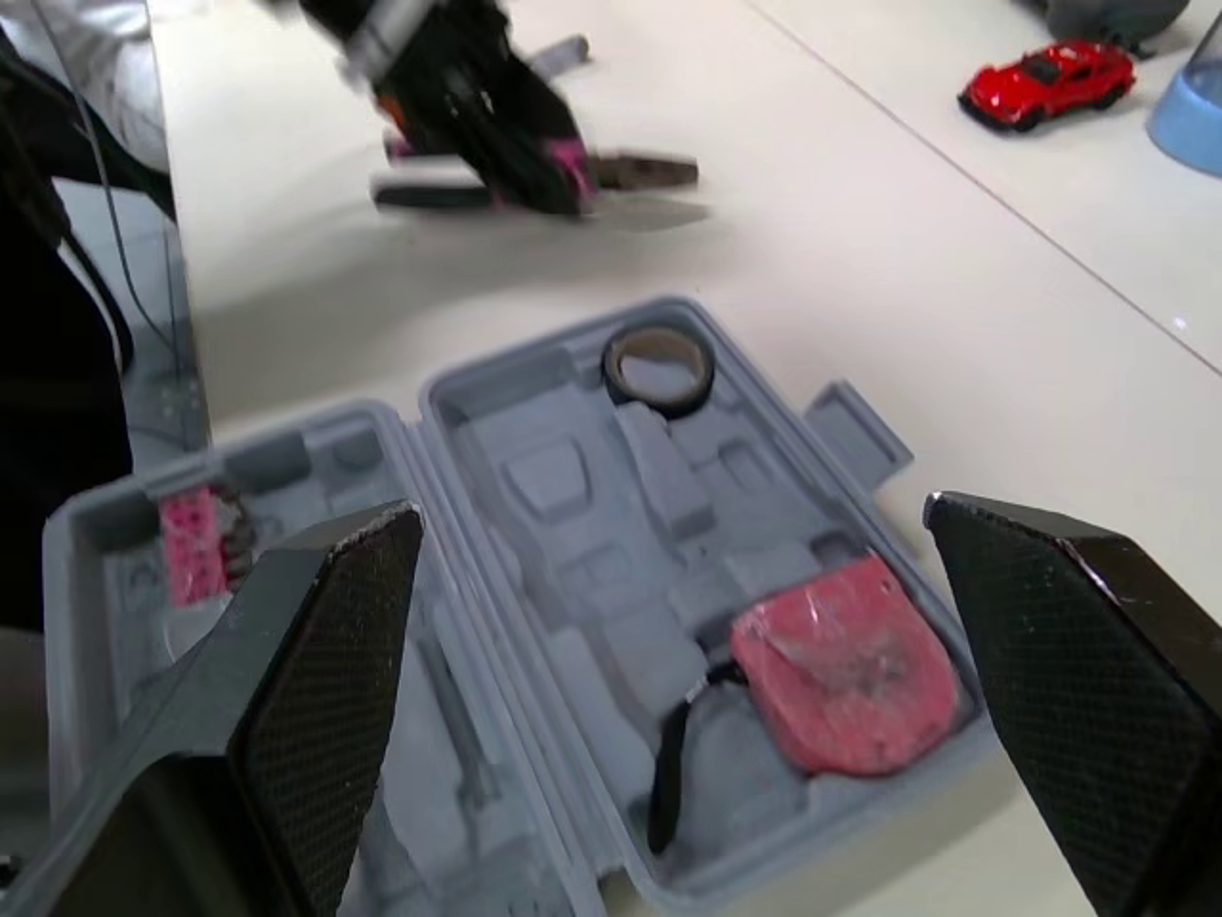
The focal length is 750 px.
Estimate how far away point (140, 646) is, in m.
0.239
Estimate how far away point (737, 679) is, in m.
0.220
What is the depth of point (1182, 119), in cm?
39.7
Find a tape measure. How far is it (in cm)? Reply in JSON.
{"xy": [841, 660], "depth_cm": 21.5}
